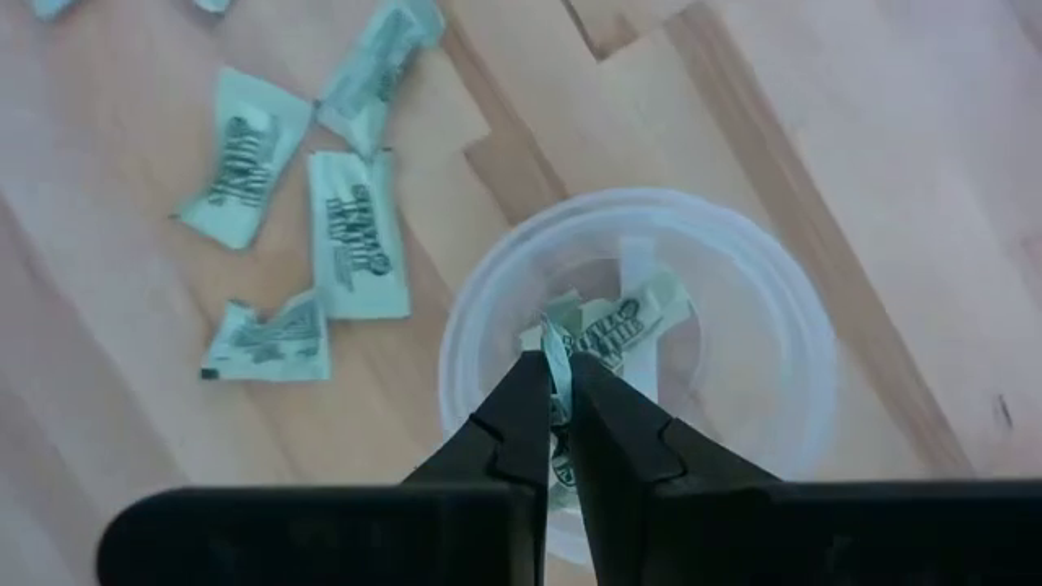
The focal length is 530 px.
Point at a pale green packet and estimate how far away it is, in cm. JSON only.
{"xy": [262, 116], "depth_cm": 19.3}
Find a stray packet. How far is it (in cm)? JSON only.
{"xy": [277, 350], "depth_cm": 19.9}
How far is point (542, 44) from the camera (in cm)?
18.4
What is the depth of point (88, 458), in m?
0.216
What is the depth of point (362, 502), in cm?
3.5
